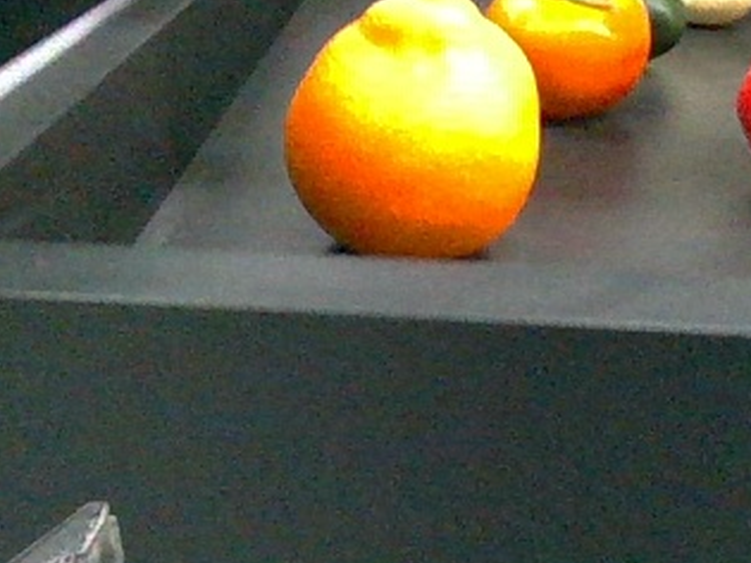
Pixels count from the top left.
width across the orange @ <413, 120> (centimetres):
8.7
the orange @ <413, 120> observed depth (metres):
0.285
